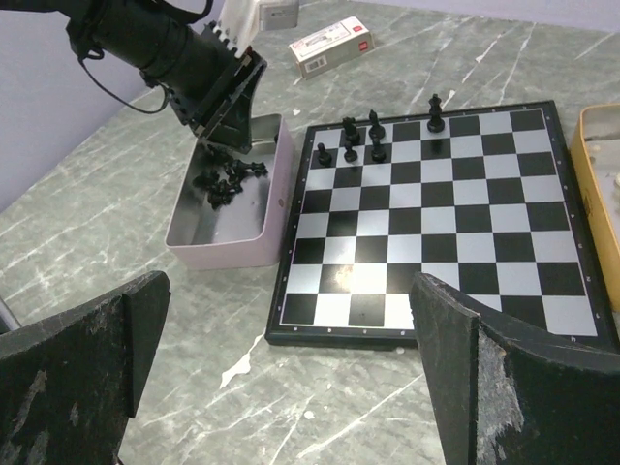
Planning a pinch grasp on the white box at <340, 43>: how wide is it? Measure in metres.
about 0.058 meters
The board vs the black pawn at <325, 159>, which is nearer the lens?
the board
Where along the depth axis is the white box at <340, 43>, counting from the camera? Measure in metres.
about 0.601 meters
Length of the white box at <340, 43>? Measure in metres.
about 0.113 meters
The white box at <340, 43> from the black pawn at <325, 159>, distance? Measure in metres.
about 0.218 meters
